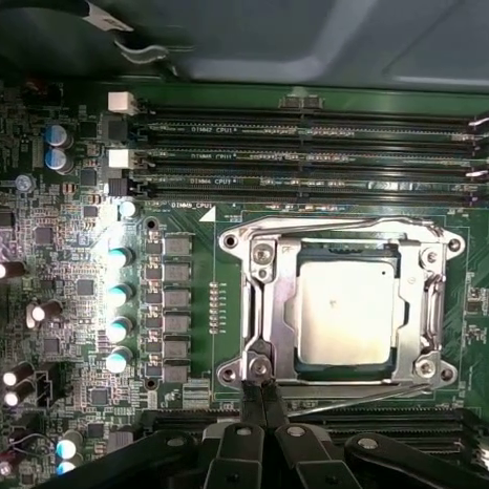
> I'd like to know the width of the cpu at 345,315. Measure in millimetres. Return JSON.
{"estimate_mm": 41}
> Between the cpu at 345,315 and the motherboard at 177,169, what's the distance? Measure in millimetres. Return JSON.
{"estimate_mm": 91}
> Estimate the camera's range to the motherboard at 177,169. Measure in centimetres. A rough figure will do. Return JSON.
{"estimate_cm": 17}
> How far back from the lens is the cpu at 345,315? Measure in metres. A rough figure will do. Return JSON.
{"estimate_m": 0.17}
